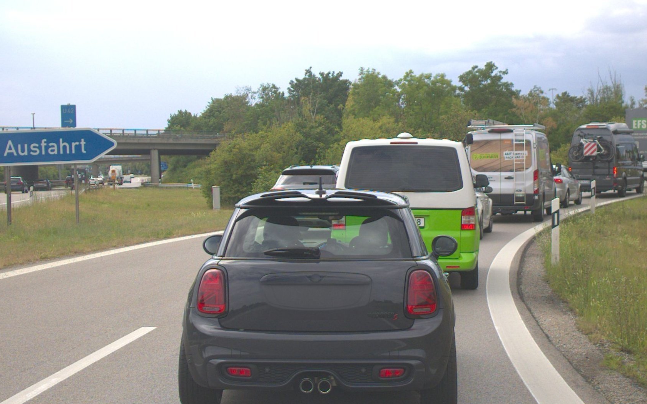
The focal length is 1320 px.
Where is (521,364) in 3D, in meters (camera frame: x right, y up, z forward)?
(1.57, -1.28, 10.47)

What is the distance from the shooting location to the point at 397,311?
25.7ft

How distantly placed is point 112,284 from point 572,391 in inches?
371

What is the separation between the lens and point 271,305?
787 cm

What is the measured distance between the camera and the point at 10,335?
12365 mm

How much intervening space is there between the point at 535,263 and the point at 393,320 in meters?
14.4

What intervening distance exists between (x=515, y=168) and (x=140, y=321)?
21993mm

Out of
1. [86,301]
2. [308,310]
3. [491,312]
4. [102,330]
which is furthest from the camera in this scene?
[86,301]

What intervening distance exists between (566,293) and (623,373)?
6.53 meters

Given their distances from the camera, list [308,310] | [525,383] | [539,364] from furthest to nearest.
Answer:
[539,364], [525,383], [308,310]

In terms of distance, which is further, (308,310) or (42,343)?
(42,343)

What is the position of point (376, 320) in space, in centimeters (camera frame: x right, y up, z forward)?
(32, -71, 794)

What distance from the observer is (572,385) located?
954 centimetres

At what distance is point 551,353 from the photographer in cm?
1121

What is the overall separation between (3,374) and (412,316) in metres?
3.70

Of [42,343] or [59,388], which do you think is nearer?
[59,388]

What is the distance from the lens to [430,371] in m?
7.81

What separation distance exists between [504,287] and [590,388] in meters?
7.81

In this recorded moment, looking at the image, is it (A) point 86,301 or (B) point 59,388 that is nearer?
(B) point 59,388

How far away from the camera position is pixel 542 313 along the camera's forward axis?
48.9ft

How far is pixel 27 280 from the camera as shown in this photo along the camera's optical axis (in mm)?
18073

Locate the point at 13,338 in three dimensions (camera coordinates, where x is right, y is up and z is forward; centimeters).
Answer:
(-284, -124, 1211)

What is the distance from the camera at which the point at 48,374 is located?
33.3ft
